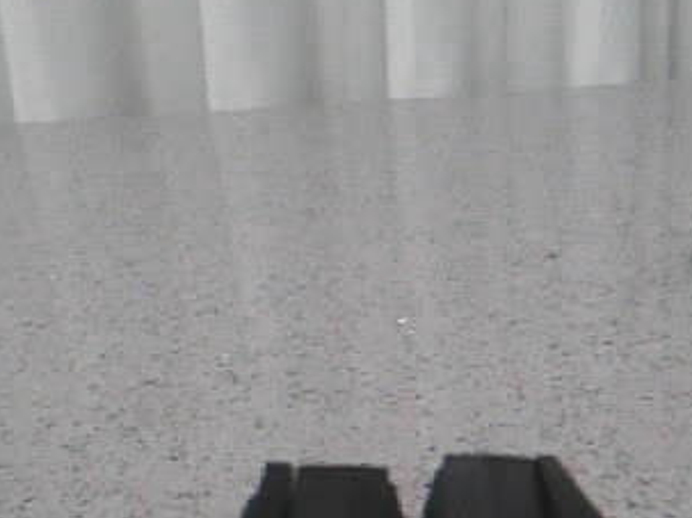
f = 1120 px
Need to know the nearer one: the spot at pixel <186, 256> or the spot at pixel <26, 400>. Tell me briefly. The spot at pixel <26, 400> is nearer.
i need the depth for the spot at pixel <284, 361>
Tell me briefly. About 0.392 metres from the camera.
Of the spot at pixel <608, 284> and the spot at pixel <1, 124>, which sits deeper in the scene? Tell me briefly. It's the spot at pixel <1, 124>.
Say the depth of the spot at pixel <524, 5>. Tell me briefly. Somewhere near 0.792 metres.
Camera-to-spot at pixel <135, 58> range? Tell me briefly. Its depth is about 0.806 metres.
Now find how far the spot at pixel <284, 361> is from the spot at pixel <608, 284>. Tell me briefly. Estimated: 0.134 metres.
